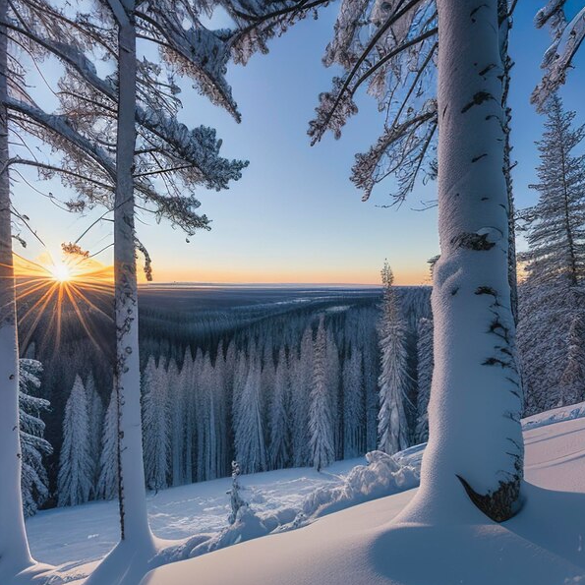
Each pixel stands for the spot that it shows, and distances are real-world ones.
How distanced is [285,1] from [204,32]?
1.03 metres

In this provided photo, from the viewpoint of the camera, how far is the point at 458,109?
2.15 metres

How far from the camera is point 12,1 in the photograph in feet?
15.5

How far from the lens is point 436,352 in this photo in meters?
2.13

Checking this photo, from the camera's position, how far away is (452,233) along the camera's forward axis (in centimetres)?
212

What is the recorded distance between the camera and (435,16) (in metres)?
3.83

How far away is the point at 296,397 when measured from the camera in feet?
113

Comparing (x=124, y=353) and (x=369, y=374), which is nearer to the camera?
(x=124, y=353)

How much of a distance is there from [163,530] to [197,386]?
1844 cm

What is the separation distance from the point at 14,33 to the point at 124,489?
7.45 meters

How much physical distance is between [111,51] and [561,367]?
16690 millimetres

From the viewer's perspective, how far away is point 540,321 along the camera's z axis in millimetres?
13071

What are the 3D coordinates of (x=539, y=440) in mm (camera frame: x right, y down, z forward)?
(2993, 1802, 3728)

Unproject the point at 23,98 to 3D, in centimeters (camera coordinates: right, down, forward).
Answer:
(-478, -343, 532)

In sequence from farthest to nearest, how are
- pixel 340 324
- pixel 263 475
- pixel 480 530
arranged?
pixel 340 324, pixel 263 475, pixel 480 530

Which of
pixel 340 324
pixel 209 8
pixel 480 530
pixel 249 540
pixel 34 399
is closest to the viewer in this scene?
pixel 480 530

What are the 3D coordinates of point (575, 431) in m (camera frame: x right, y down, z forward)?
(3.39, 1.66, 3.69)

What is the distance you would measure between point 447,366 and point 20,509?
675 centimetres

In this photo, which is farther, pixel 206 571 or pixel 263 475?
pixel 263 475

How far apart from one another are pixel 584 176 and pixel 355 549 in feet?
58.5

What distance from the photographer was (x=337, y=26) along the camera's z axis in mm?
4171

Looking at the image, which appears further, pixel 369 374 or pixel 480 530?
pixel 369 374

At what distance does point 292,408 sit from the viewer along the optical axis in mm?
34891
